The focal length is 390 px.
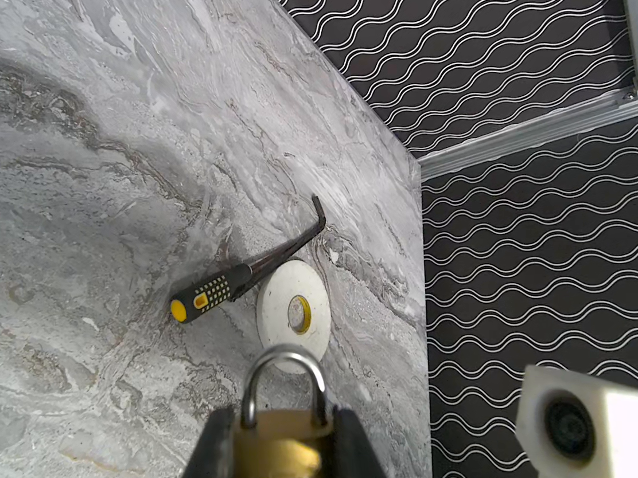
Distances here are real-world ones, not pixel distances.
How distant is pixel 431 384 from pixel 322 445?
0.742 metres

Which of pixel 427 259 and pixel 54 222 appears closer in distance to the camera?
pixel 54 222

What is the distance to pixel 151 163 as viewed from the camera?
1.113 feet

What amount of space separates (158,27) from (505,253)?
0.678 m

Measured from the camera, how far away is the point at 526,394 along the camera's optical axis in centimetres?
15.1

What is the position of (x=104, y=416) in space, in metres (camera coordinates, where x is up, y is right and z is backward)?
(-0.121, -0.158, -0.278)

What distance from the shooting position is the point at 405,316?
2.249 feet

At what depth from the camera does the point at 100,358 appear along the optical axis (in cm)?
28.1

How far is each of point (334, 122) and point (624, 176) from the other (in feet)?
1.600

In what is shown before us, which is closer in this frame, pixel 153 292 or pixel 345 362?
pixel 153 292

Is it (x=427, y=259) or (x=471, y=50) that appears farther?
(x=427, y=259)

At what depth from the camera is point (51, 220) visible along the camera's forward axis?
0.875ft

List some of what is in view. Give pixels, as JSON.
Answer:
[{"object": "shackle", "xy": [285, 367]}]

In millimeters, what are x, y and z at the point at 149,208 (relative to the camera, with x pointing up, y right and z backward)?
(26, -153, -331)

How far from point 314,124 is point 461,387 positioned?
505 mm

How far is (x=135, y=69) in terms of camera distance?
1.115ft

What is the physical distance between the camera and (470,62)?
676 mm

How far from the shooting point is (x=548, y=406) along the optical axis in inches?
5.68
